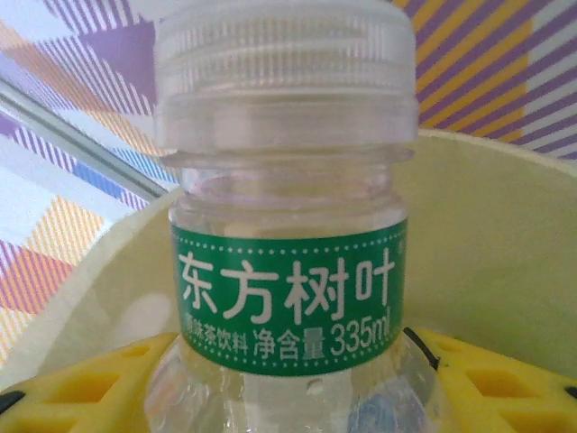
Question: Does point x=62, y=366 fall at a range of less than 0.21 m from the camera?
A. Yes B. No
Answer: A

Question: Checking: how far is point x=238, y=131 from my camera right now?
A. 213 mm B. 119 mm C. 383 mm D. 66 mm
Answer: D

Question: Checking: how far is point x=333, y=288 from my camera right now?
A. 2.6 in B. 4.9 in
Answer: A

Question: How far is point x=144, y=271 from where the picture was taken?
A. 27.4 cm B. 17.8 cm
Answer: B

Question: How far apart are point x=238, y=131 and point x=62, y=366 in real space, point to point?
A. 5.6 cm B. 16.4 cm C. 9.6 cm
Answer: B

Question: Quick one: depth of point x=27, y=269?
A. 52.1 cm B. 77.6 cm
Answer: A

